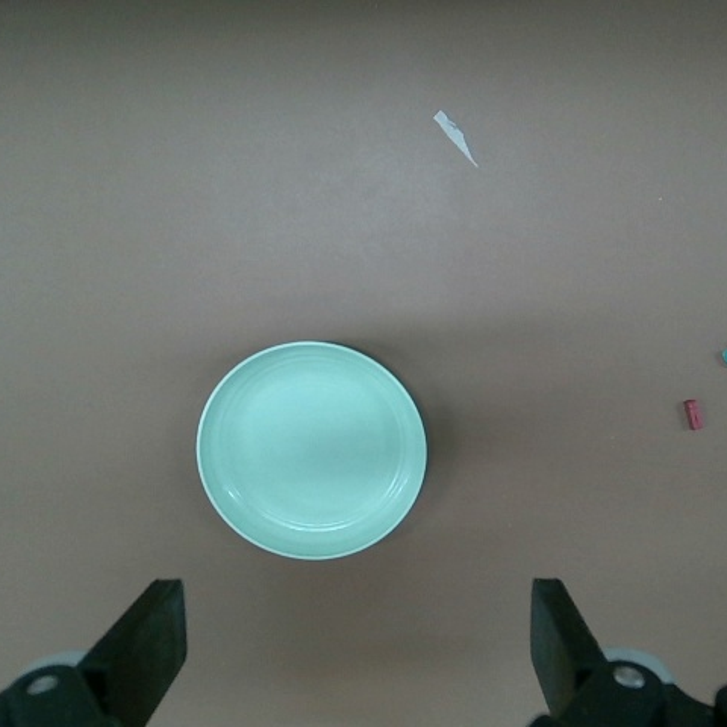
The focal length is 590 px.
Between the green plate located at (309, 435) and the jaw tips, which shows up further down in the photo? The jaw tips
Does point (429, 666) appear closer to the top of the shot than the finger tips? No
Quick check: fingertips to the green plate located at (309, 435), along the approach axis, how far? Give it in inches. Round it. 14 inches
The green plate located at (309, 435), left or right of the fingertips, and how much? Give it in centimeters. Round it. Left: 7 centimeters
